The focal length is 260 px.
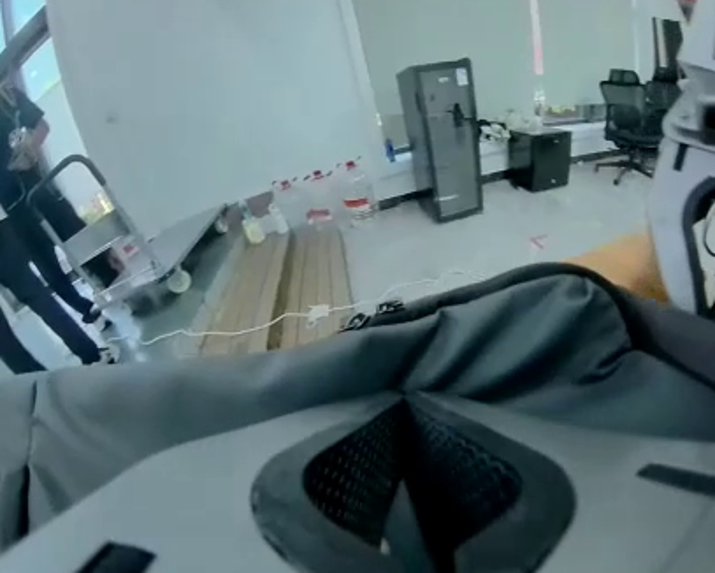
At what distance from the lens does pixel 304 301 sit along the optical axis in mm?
1387

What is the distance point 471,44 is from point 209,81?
2151 millimetres

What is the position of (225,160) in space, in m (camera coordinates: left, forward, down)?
(1.076, 1.906, -0.969)

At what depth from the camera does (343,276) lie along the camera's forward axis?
4.906 feet

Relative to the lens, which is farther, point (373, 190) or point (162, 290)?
point (373, 190)

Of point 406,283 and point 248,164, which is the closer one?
point 406,283

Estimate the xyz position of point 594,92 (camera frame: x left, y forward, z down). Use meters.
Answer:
(-2.488, 1.695, -2.078)

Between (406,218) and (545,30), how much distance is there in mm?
2355

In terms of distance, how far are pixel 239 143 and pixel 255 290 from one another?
1270 mm

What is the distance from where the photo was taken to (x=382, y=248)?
5.737ft

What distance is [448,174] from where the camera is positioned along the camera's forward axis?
164.4 centimetres

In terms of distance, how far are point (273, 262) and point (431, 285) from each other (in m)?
0.95

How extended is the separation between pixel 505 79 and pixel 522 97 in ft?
0.85

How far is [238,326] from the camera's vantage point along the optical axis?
1.21 meters

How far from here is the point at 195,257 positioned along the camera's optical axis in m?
1.74

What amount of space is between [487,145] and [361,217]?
1.39 meters

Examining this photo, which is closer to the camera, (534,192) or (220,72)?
(220,72)

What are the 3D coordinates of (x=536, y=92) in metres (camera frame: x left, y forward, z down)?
(-1.673, 1.778, -1.868)

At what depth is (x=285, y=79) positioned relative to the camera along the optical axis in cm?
163.9

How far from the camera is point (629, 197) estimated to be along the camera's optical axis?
158.7 centimetres

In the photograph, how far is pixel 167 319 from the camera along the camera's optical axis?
126.0cm
